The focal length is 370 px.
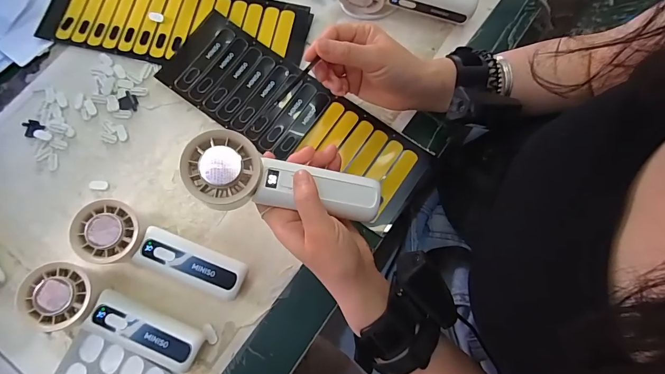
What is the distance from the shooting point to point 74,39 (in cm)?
43.8

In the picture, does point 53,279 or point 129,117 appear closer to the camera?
point 53,279

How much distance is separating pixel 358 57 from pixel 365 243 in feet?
0.531

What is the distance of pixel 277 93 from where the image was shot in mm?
415

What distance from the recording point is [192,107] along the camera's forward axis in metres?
0.412

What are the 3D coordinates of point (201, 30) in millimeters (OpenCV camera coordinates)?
(-152, -181, 424)

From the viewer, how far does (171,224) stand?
38.2 centimetres

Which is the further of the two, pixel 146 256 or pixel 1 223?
pixel 1 223

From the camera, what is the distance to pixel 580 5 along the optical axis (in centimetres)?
154.7

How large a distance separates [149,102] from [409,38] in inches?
12.37

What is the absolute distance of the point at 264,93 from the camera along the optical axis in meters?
0.418

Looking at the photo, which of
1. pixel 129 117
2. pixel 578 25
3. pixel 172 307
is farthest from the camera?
pixel 578 25

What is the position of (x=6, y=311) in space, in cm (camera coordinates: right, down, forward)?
(-32.6, 12.5, 36.7)

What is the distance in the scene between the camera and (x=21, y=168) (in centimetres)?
39.7

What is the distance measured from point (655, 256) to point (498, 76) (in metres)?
0.235

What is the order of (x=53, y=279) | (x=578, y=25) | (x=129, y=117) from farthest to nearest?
1. (x=578, y=25)
2. (x=129, y=117)
3. (x=53, y=279)

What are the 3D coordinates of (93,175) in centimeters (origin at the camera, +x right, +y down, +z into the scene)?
(-25.8, -1.2, 39.6)

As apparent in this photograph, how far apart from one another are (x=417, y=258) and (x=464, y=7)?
0.986ft

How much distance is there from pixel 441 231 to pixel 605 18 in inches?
64.67

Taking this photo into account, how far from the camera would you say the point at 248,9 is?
0.441m

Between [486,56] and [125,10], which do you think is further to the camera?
[125,10]

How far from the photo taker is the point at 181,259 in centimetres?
33.7

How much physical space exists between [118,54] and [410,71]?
0.339m
